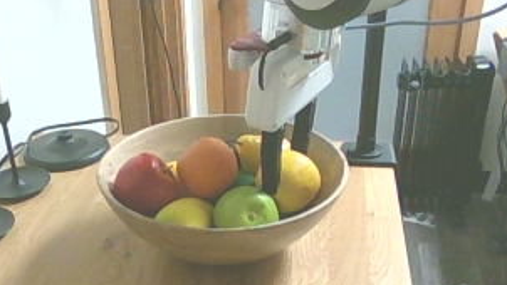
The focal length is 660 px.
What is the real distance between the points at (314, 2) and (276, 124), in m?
0.16
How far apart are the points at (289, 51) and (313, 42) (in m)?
0.03
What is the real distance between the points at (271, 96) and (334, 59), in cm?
18.3
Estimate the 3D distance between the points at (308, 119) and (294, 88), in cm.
11.2
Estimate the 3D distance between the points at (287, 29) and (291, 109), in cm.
8.8
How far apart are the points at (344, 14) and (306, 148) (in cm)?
29.3
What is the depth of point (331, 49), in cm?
80.5
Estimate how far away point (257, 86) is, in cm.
69.0
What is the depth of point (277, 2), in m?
0.71
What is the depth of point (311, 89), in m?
0.78
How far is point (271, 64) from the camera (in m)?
0.68
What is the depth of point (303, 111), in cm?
82.6
